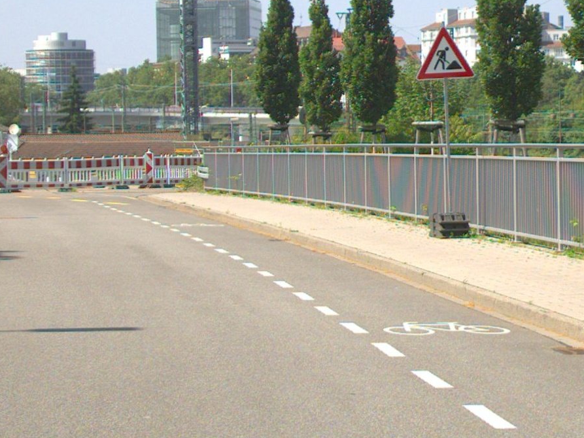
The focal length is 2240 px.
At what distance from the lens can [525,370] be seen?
1481 cm

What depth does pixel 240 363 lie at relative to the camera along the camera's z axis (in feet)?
50.3

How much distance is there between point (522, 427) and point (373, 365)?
327 cm

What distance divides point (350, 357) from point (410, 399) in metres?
2.43

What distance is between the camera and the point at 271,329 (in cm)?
1815

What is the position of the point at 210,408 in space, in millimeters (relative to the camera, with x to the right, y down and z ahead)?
(-464, 1070, 12793)

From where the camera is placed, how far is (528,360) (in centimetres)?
1539

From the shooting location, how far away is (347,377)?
14380 mm

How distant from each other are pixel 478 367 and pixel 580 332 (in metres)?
2.62

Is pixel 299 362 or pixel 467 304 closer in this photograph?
pixel 299 362

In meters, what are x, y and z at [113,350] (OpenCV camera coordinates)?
(-1.29, 0.94, 16.28)

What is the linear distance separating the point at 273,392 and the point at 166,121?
6245 centimetres

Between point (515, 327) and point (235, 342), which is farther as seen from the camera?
point (515, 327)

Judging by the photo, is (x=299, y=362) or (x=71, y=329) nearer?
(x=299, y=362)

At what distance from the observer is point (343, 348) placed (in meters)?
16.4

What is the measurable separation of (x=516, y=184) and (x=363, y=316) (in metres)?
11.7

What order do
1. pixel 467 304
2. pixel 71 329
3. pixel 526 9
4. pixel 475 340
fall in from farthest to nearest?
pixel 526 9 → pixel 467 304 → pixel 71 329 → pixel 475 340

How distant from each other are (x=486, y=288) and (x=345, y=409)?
9130 millimetres

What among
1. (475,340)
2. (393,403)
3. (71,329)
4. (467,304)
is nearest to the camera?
(393,403)

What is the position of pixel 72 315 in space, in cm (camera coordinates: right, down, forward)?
(-190, 83, 1961)

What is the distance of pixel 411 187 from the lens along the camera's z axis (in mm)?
39515

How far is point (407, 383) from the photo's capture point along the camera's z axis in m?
14.0

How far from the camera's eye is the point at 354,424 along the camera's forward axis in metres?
12.0
